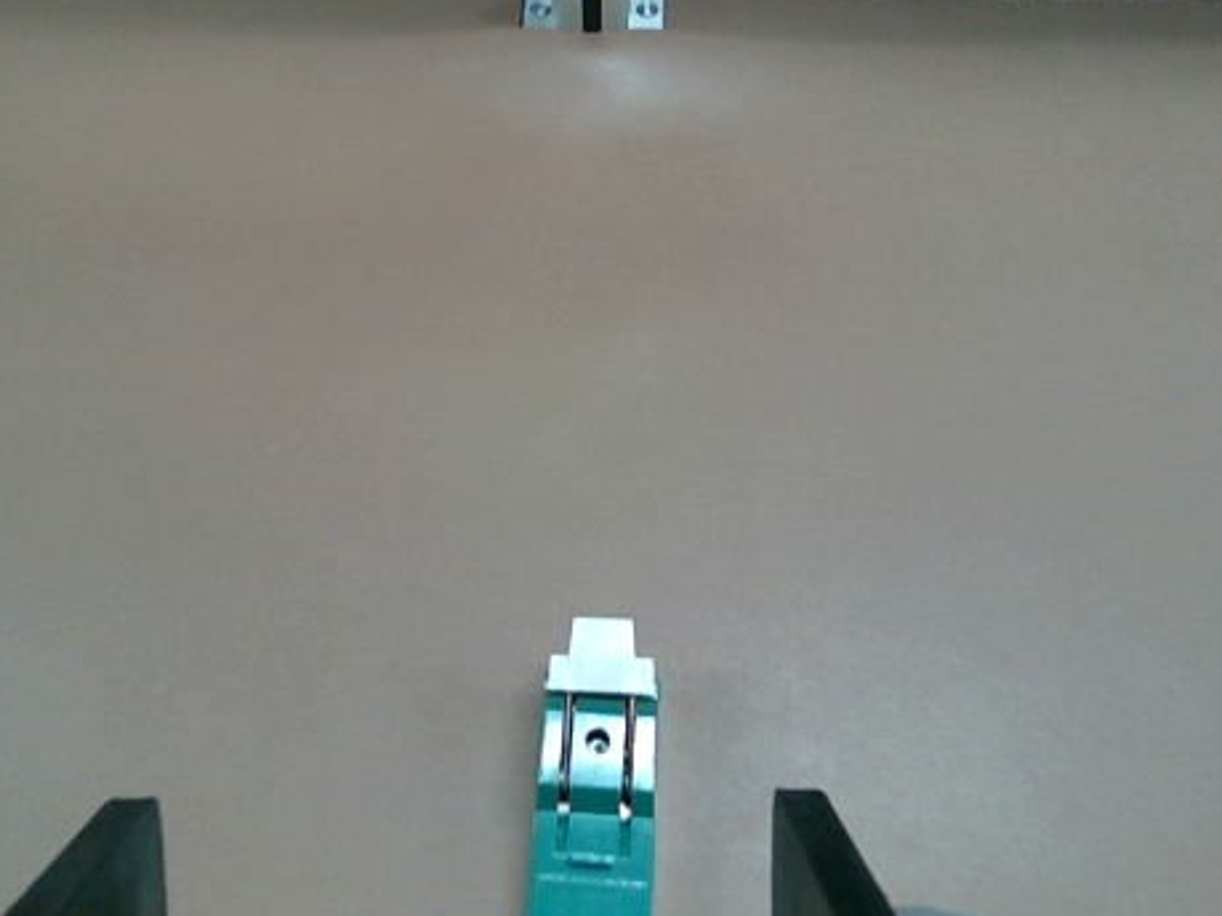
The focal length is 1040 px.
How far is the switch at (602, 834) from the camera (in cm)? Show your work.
Actual size ≈ 4.2 cm
Edge pixels: (533, 831), (655, 837)
Size in pixels = √((655 - 533)² + (837 - 831)²) = 122 px
Depth = focal length × actual size / size in pixels = 1040 × 4.2 / 122 = 35.8 cm
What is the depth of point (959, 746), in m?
0.388
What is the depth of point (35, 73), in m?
0.574
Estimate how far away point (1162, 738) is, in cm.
38.5
